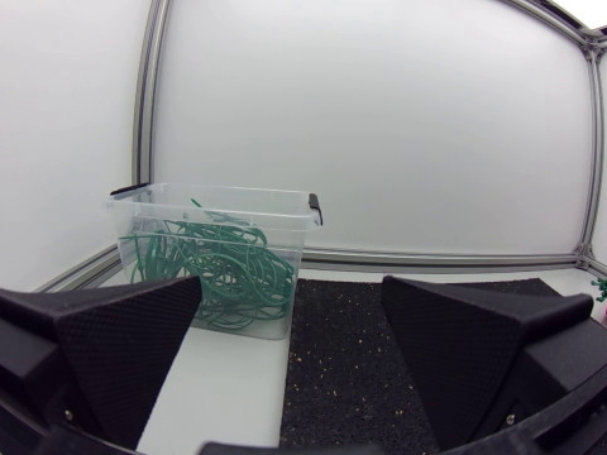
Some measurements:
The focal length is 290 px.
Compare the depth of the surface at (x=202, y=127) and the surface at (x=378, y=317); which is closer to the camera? The surface at (x=378, y=317)
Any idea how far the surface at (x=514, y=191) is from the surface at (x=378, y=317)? 53.9 cm
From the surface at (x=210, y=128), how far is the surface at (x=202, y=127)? 1.9 cm
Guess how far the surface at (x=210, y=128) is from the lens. 58.6 cm
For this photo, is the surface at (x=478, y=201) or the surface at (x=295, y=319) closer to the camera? The surface at (x=295, y=319)
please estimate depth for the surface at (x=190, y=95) 56.5 cm
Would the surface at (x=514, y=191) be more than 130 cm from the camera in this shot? No
